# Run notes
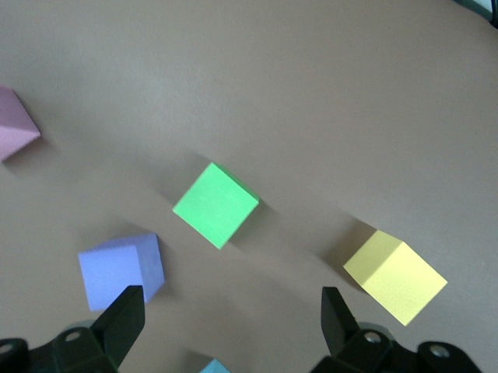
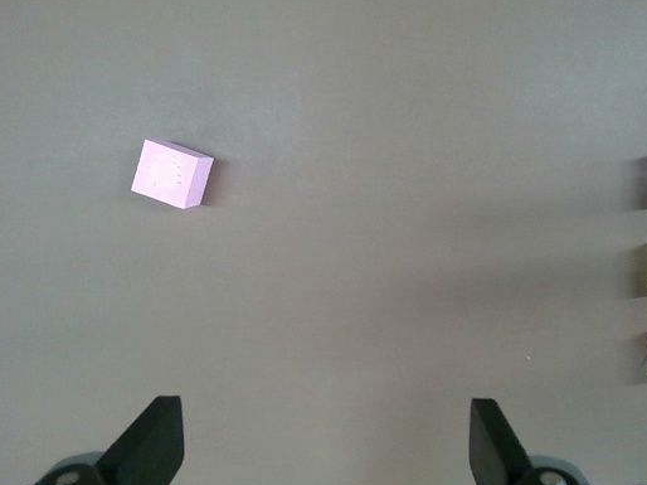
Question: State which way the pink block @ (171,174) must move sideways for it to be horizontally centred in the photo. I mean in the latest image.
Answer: right

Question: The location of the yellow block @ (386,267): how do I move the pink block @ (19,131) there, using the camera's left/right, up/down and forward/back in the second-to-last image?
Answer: right: 38.2 cm / down: 13.9 cm / back: 3.3 cm

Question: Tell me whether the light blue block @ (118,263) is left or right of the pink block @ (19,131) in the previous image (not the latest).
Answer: right

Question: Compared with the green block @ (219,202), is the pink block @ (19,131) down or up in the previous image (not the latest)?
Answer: up

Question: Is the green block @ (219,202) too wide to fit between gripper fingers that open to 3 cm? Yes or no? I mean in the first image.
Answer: yes

